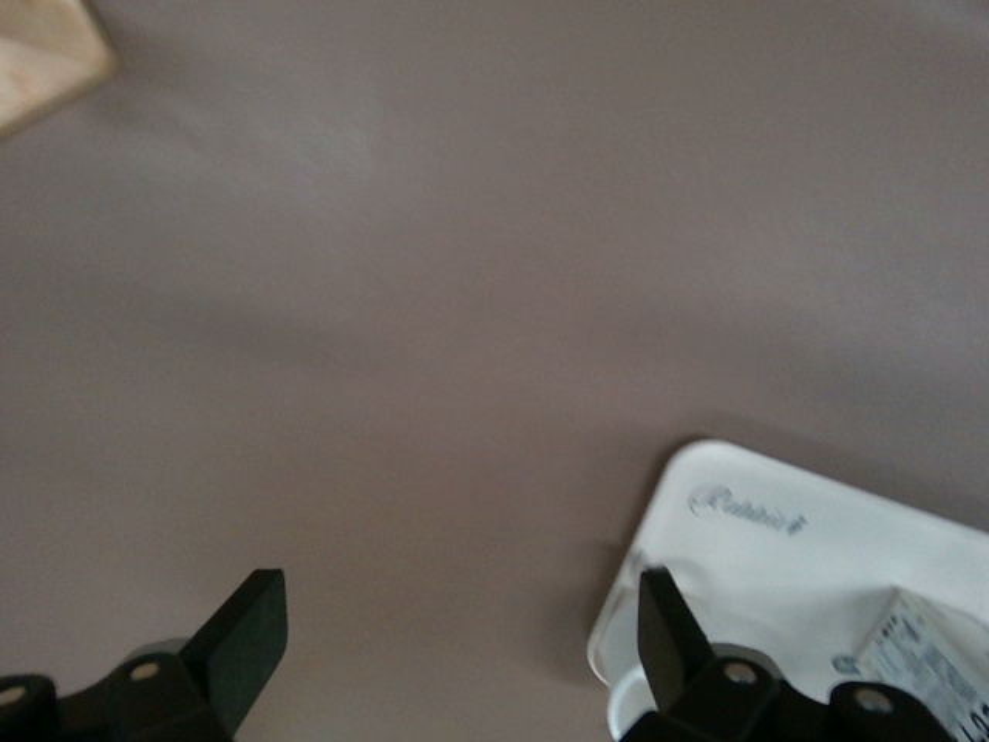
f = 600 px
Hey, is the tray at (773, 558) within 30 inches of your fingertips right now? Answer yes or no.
yes
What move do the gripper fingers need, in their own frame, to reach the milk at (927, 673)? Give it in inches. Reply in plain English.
Roughly 11.8 inches right, 6.2 inches down and 8.9 inches forward.
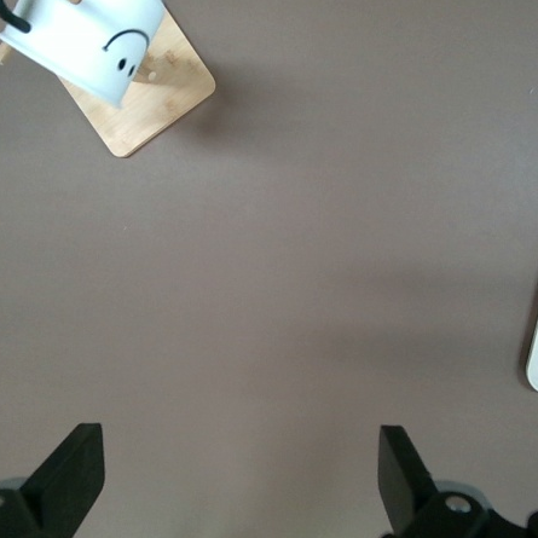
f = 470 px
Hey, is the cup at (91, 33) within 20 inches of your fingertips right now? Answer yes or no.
yes
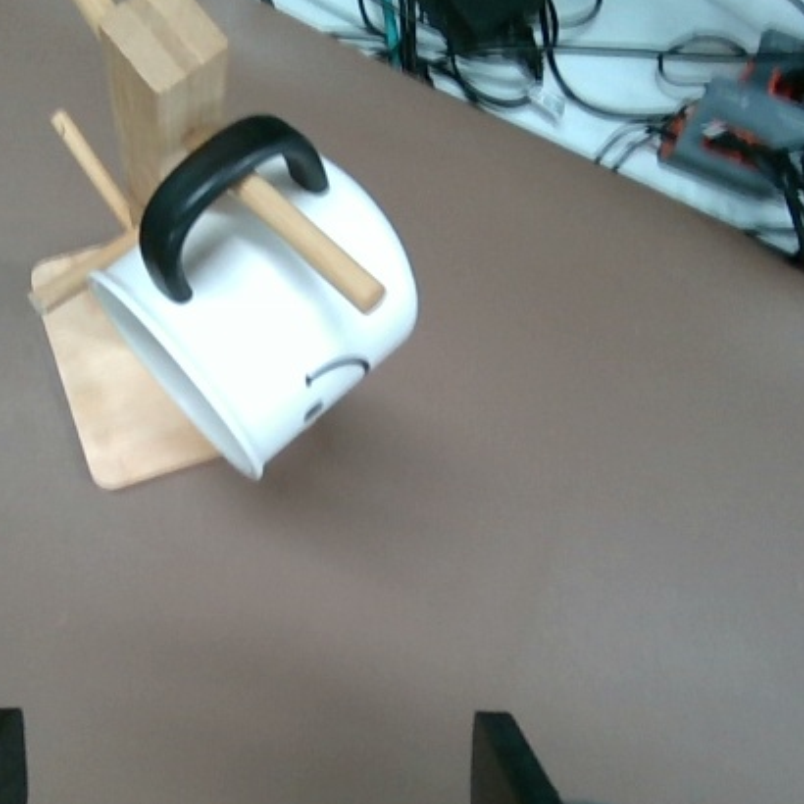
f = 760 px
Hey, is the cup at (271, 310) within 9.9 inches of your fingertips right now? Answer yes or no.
yes
